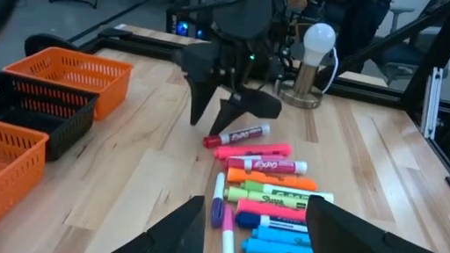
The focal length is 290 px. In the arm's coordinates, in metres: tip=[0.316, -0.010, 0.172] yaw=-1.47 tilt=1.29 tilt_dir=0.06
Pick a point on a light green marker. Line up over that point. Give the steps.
Light green marker: at (252, 185)
Where the gripper would land: below the image
Offset right in the image ≈ 0.034 m
Offset up in the image ≈ 0.199 m
Image right, in the arm's axes = (cos(yaw), sin(yaw)) = (cos(-1.47), sin(-1.47)) = (0.101, -0.995)
Image up, in the arm's axes = (-sin(yaw), cos(yaw)) = (0.995, 0.101)
Move = offset right × image right + offset up × image up = 0.034 × (0.101, -0.995) + 0.199 × (0.995, 0.101) = (0.201, -0.014) m
Goal = tip + move = (0.316, -0.010) + (0.201, -0.014) = (0.517, -0.024) m
Distance to move = √(0.201² + (-0.014)²) = 0.201 m
Lined up already (within 0.02 m)? 0.201 ≥ 0.02, so no
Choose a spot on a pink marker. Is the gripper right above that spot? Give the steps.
Pink marker: at (258, 165)
Where the gripper would land: below the image
Offset right in the image ≈ 0.045 m
Offset up in the image ≈ 0.240 m
Image right, in the arm's axes = (cos(yaw), sin(yaw)) = (cos(-1.47), sin(-1.47)) = (0.101, -0.995)
Image up, in the arm's axes = (-sin(yaw), cos(yaw)) = (0.995, 0.101)
Move = offset right × image right + offset up × image up = 0.045 × (0.101, -0.995) + 0.240 × (0.995, 0.101) = (0.243, -0.021) m
Goal = tip + move = (0.316, -0.010) + (0.243, -0.021) = (0.559, -0.031) m
Distance to move = √(0.243² + (-0.021)²) = 0.244 m
Lined up (within 0.02 m)? 0.244 ≥ 0.02, so no
